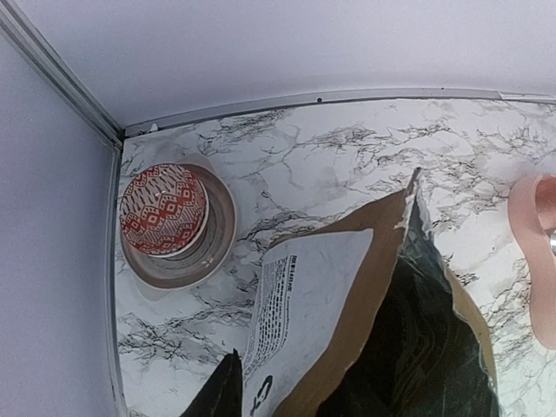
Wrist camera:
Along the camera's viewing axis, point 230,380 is 0.076 m out.
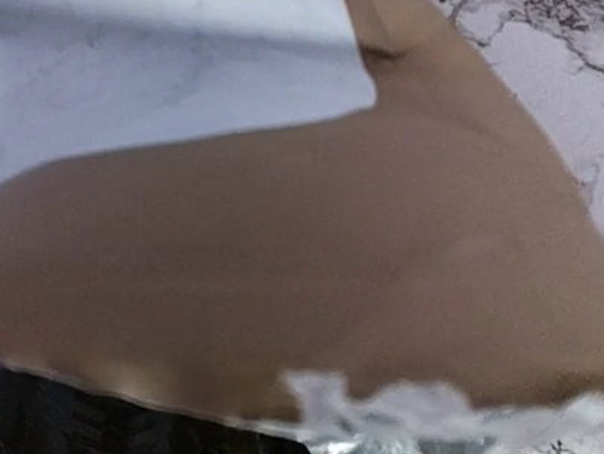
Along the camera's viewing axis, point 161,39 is 0.060 m out.
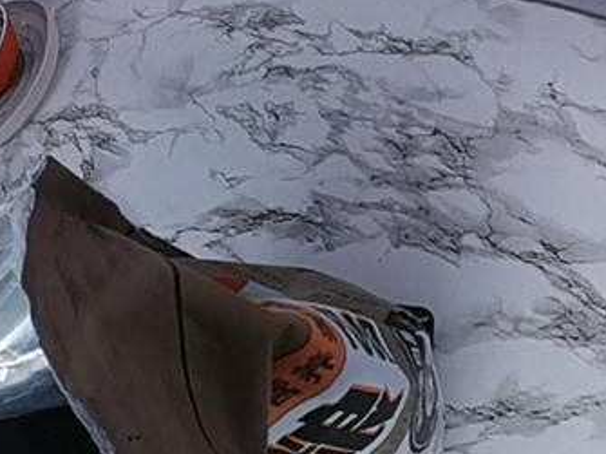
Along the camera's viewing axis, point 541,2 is 0.449 m out.
